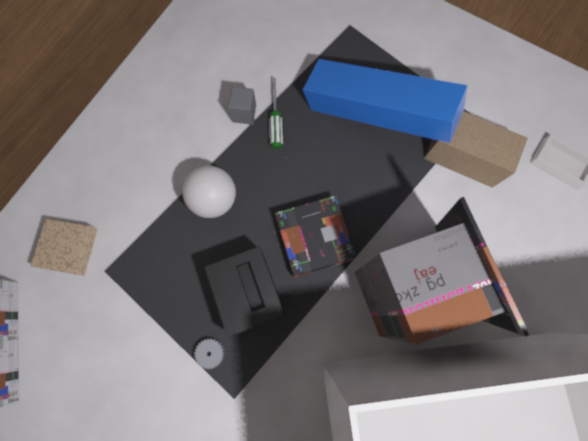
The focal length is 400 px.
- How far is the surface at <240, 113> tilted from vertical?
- 1°
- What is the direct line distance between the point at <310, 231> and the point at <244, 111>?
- 184 mm
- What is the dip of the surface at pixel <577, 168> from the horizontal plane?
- 0°
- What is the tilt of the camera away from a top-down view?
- 14°
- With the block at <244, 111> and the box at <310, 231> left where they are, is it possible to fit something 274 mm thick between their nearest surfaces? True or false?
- false
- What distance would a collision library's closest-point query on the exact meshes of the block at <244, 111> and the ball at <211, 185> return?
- 83 mm
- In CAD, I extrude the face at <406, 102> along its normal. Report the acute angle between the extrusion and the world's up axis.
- 19°
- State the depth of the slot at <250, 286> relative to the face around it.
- 12 mm
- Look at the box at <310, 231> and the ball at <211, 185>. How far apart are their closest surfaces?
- 55 mm
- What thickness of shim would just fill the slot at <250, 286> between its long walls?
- 17 mm
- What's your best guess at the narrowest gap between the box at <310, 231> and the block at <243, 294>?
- 27 mm
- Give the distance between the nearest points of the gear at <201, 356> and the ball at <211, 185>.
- 150 mm
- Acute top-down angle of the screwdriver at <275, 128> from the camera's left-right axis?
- 88°
